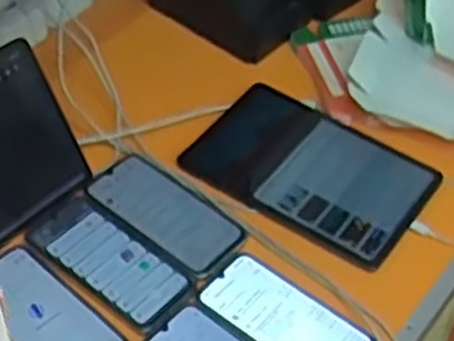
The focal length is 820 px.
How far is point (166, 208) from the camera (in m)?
0.854
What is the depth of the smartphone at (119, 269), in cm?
81.2
